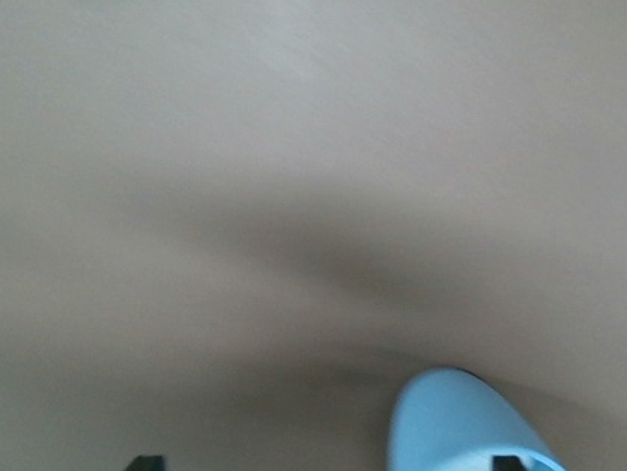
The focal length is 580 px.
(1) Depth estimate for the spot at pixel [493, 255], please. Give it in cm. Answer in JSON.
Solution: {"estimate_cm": 30.8}
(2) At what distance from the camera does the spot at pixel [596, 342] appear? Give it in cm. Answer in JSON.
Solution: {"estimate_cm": 31.6}
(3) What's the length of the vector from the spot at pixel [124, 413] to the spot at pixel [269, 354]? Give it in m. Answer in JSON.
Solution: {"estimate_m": 0.089}
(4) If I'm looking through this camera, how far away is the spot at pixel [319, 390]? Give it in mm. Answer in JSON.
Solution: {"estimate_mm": 327}
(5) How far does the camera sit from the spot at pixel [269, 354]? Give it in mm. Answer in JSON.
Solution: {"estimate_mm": 324}
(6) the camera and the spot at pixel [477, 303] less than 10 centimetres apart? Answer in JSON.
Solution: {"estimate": false}
